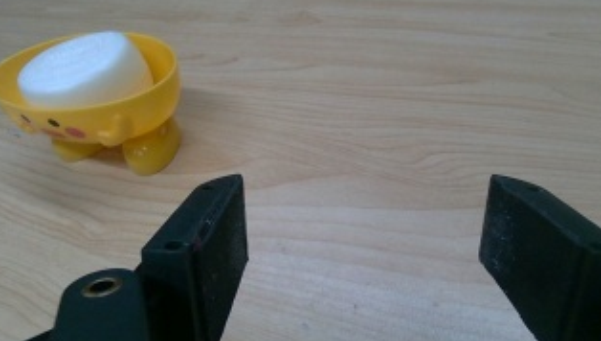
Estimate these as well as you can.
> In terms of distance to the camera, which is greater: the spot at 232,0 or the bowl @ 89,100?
the spot at 232,0
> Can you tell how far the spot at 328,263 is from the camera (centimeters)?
approx. 19.0 centimeters
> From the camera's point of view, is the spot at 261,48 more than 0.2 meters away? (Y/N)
Y
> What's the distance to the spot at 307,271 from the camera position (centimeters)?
approx. 19.0 centimeters
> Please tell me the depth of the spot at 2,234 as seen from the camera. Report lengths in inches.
approx. 9.7 inches
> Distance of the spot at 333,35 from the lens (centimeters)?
approx. 33.0 centimeters
